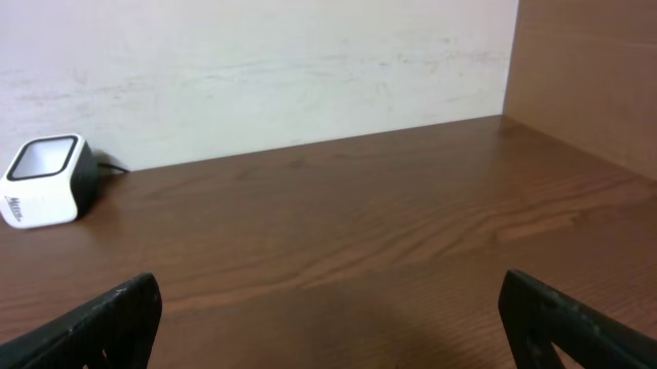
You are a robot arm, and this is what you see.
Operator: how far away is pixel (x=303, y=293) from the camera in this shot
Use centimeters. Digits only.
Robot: 31.1
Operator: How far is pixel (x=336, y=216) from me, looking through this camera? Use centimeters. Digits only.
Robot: 41.3
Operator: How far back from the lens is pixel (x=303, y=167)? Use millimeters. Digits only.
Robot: 538
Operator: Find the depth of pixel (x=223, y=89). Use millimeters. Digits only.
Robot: 541
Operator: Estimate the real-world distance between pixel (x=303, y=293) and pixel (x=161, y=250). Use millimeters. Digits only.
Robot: 184
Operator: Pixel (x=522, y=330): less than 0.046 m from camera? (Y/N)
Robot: N
